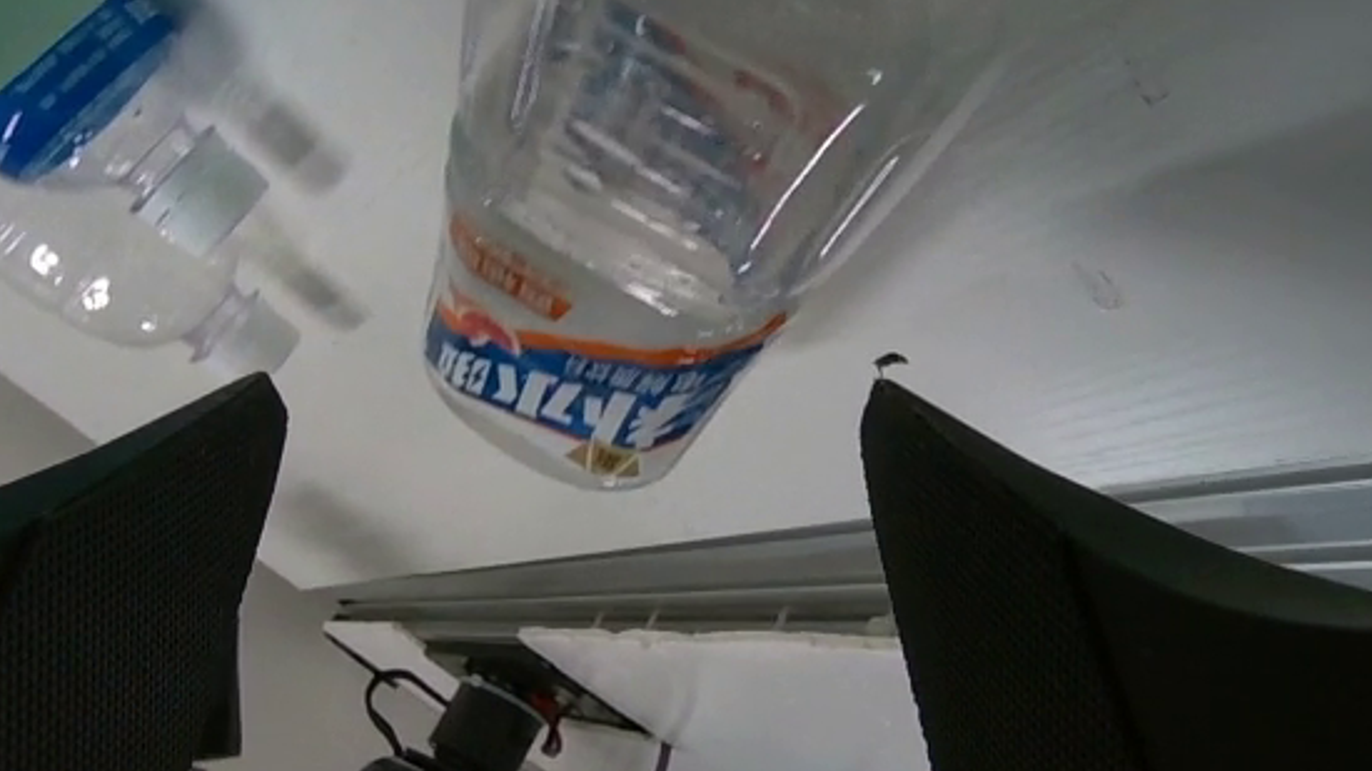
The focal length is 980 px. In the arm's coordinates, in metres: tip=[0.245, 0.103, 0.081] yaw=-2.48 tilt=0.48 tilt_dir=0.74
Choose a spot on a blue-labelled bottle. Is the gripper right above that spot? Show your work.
Blue-labelled bottle: at (63, 101)
Going straight down, the gripper lands at: (608, 338)
Error right in the picture ≈ -0.164 m
Error up in the picture ≈ -0.036 m, after correcting for the viewing angle (in raw pixels, the point is above the landing spot)
Picture right, in the arm's axes = (cos(yaw), sin(yaw)) = (cos(-2.48), sin(-2.48)) = (-0.789, -0.614)
Picture up, in the arm's axes = (-sin(yaw), cos(yaw)) = (0.614, -0.789)
Move = error right · picture right + error up · picture up = -0.164 · (-0.789, -0.614) + (-0.036) · (0.614, -0.789) = (0.107, 0.129) m
New position = tip + move = (0.245, 0.103) + (0.107, 0.129) = (0.352, 0.232) m
Length of the move = √(0.107² + 0.129²) = 0.168 m
Lined up (within 0.02 m)? 0.168 ≥ 0.02, so no
